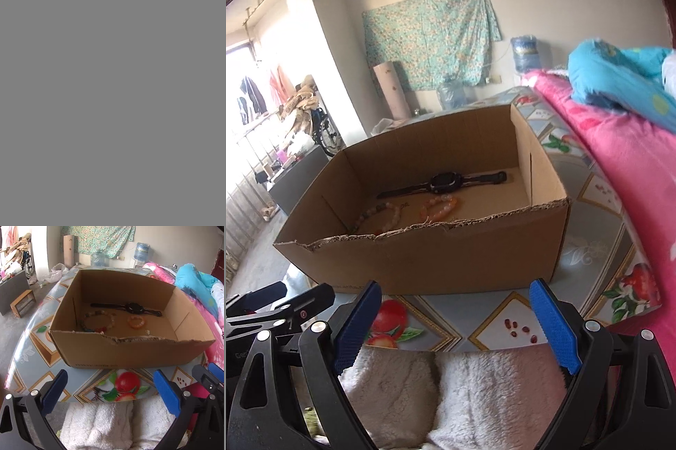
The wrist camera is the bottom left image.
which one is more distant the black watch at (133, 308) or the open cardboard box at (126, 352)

the black watch

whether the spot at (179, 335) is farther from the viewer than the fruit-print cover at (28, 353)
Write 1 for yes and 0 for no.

1

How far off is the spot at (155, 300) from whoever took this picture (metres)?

0.317 metres

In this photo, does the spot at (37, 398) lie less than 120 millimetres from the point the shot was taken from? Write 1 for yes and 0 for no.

1

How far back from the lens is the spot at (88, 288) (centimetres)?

27.5 centimetres

